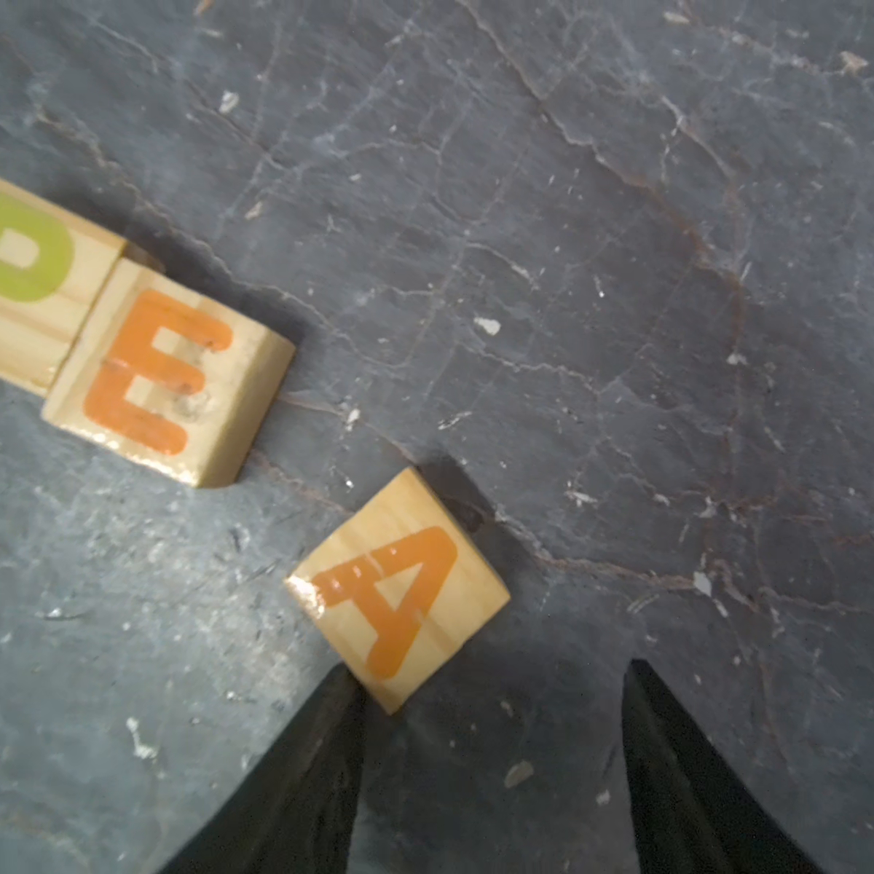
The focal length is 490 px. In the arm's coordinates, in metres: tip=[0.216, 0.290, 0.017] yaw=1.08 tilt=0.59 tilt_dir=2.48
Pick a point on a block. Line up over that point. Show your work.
Block: at (400, 590)
Where the gripper would land: (493, 685)
Error right in the image ≈ -0.019 m
Error up in the image ≈ 0.021 m
Image right, in the arm's axes = (cos(yaw), sin(yaw)) = (cos(1.08), sin(1.08)) = (0.471, 0.882)
Image up, in the arm's axes = (-sin(yaw), cos(yaw)) = (-0.882, 0.471)
Move = error right × image right + error up × image up = -0.019 × (0.471, 0.882) + 0.021 × (-0.882, 0.471) = (-0.027, -0.007) m
New position = tip + move = (0.216, 0.290) + (-0.027, -0.007) = (0.189, 0.283) m
Distance to move = √((-0.027)² + (-0.007)²) = 0.028 m
Lined up before the move (within 0.02 m)? 0.028 ≥ 0.02, so no
